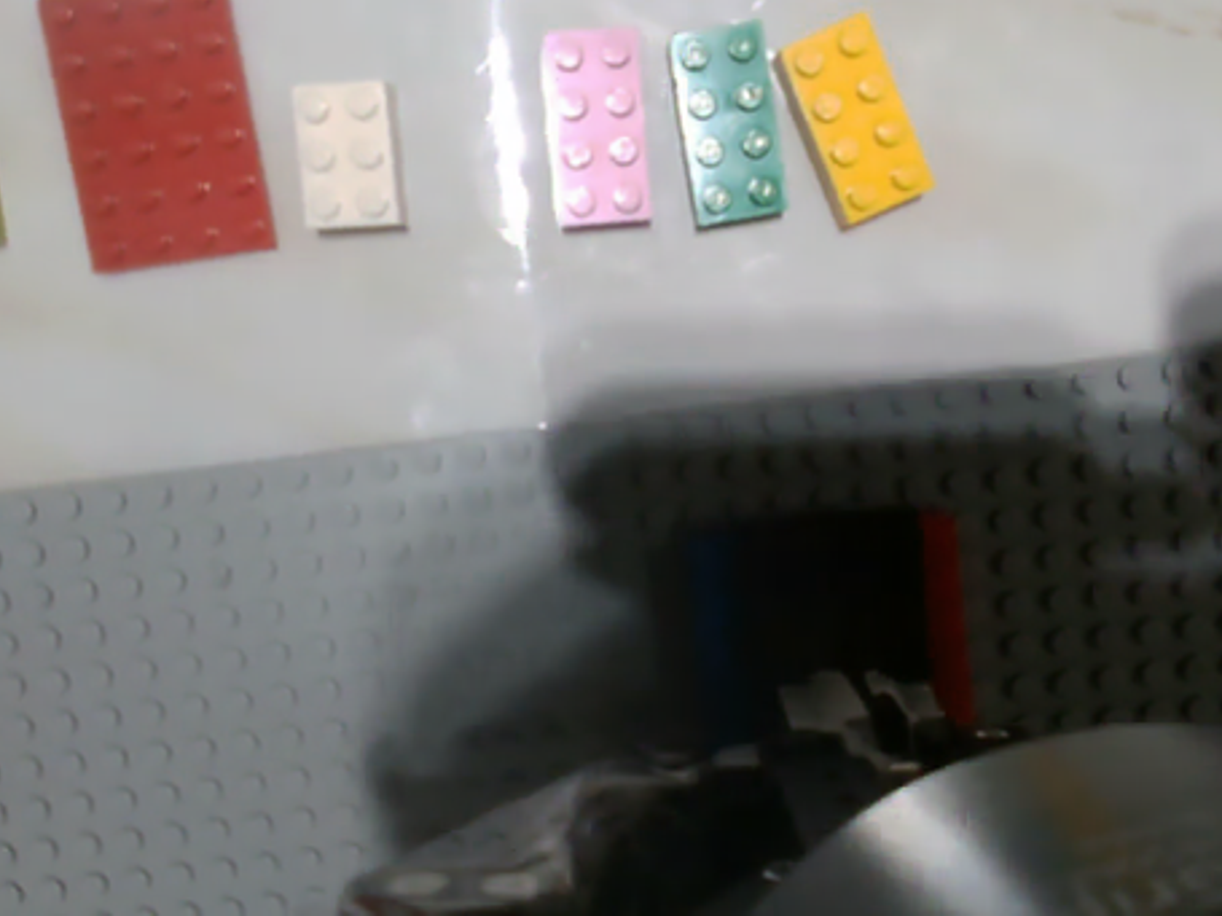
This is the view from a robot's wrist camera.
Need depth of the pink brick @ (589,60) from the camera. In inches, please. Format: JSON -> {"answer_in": 8.2}
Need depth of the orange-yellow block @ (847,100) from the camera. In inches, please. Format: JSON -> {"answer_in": 8.2}
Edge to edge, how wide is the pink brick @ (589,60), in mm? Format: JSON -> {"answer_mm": 16}
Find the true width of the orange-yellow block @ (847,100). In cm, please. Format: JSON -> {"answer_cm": 1.7}
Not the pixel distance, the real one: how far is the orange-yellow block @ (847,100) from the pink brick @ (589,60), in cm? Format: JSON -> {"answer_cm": 4.4}
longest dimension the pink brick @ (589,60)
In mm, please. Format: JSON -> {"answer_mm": 32}
